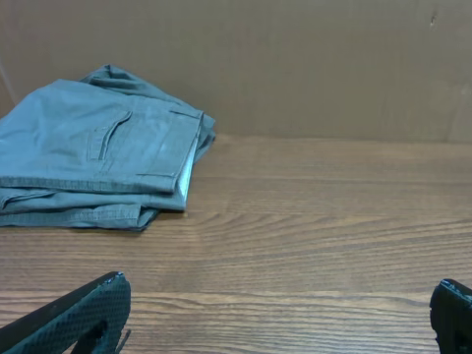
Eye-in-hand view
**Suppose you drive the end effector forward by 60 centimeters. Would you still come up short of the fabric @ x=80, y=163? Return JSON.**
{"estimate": false}

